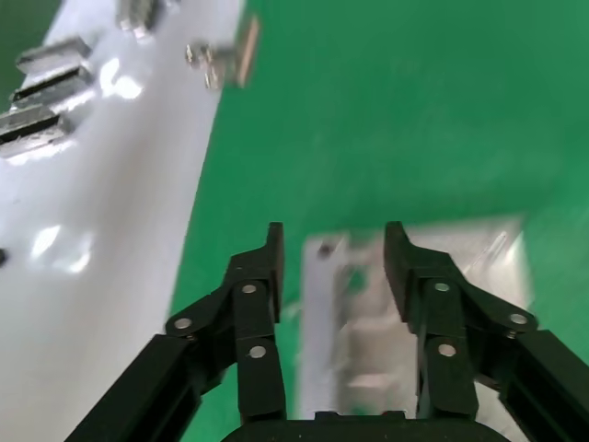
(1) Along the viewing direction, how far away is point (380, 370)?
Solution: About 22.4 cm from the camera.
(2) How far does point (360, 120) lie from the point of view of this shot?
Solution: 29.8 cm or so.
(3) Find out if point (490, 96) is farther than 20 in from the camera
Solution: no
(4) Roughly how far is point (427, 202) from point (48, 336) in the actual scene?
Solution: That's roughly 38.4 cm.
